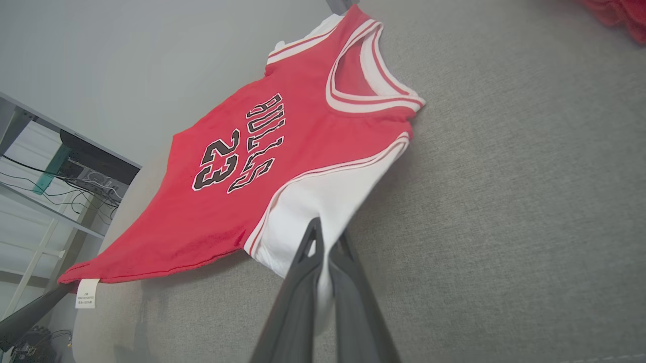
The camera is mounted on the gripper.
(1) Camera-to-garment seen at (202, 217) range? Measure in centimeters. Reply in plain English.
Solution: Estimated at 28.4 centimetres.
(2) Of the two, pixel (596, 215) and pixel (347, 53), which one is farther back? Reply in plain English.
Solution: Farther: pixel (347, 53)
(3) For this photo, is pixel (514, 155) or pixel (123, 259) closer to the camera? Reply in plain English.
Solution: Pixel (514, 155) is the nearer one.
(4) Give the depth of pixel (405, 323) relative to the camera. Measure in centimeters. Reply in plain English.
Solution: The camera is 15.4 centimetres from pixel (405, 323).
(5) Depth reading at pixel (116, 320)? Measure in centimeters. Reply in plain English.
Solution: That's 33.5 centimetres.
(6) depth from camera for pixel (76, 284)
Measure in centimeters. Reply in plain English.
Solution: Approximately 27.4 centimetres.
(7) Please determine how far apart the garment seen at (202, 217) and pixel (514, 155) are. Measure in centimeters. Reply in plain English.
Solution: Roughly 29.4 centimetres in a straight line.
